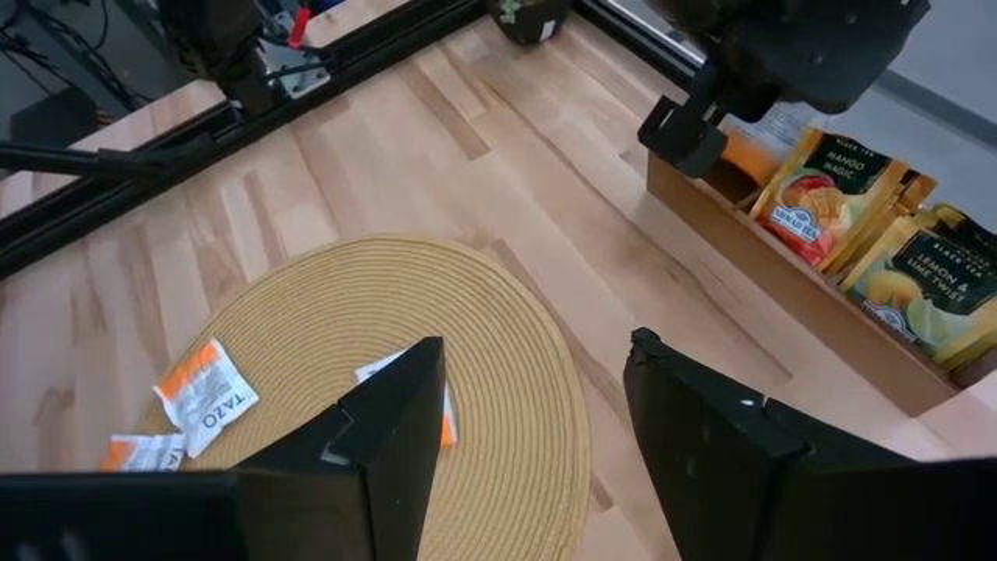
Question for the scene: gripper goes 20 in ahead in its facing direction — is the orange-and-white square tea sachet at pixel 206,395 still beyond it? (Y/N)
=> N
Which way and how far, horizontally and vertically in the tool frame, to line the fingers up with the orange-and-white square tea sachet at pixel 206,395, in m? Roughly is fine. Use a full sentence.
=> The alignment correction needed for the orange-and-white square tea sachet at pixel 206,395 in the end effector's frame is 0.25 m left and 0.18 m down.
